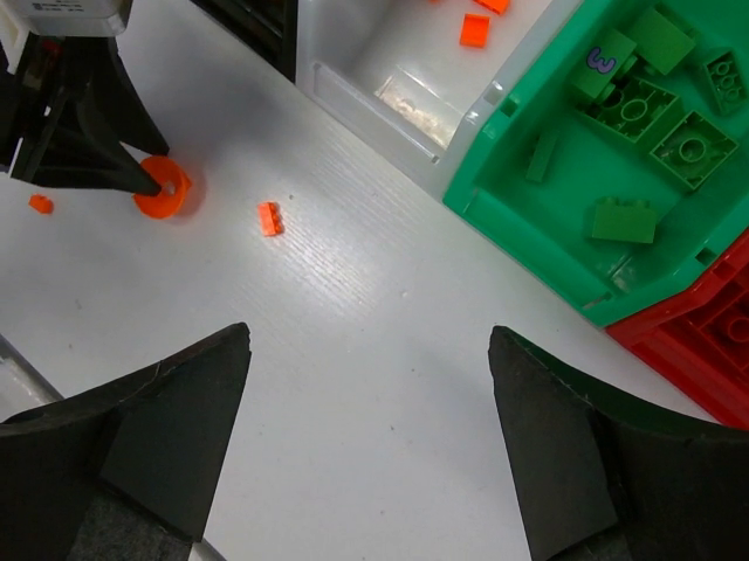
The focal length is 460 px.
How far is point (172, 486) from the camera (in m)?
0.10
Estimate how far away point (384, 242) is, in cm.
32.4
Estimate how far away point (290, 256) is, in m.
0.34
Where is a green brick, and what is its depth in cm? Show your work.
Pixel: (617, 222)
Endpoints: (623, 240), (627, 204)
Size in the image = sqrt((627 - 623)^2 + (240 - 204)^2) = 36 px
Real size ≈ 2.0 cm
Distance = focal length * real size / size in the image = 460 * 2.0 / 36 = 25.6 cm
